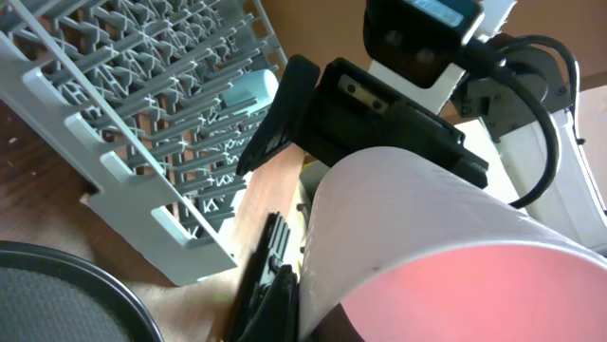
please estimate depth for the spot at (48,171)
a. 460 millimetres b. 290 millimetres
b
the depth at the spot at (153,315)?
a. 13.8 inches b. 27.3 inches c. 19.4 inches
a
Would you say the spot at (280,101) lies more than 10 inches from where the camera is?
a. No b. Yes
a
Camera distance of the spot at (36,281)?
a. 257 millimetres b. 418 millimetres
a
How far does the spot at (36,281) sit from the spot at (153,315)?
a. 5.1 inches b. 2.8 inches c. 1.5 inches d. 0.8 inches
a
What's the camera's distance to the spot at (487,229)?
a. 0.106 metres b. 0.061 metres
b
